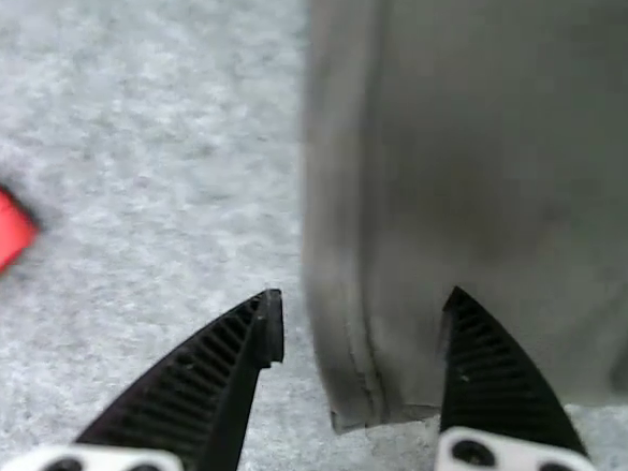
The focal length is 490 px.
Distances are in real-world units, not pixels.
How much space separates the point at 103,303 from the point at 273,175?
7.5 centimetres

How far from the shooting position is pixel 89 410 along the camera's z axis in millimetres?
193

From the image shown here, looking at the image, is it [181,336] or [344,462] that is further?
[344,462]

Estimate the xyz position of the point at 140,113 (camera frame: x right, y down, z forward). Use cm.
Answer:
(-5.0, -3.5, 13.9)

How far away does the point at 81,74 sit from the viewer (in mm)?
134

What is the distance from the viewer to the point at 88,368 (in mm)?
181

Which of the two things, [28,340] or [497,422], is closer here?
[497,422]

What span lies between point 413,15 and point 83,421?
7.50 inches

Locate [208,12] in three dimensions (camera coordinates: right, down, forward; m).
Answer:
(-0.028, -0.059, 0.127)

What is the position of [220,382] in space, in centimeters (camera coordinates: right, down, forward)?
(-1.8, 2.8, 9.5)

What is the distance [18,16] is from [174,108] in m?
0.05

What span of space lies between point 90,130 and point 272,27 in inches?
2.42

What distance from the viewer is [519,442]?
0.08 meters

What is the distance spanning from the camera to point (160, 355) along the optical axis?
0.18 meters

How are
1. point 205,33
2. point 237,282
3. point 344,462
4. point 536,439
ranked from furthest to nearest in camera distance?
point 344,462
point 237,282
point 205,33
point 536,439

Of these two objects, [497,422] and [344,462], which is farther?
[344,462]

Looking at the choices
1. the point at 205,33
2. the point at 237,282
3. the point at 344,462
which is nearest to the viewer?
the point at 205,33

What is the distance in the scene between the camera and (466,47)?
116 millimetres

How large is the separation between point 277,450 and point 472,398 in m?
0.14

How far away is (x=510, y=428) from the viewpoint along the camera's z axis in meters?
0.08

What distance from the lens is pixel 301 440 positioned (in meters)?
0.21

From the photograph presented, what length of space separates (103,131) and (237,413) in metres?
0.09

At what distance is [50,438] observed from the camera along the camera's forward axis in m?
0.20
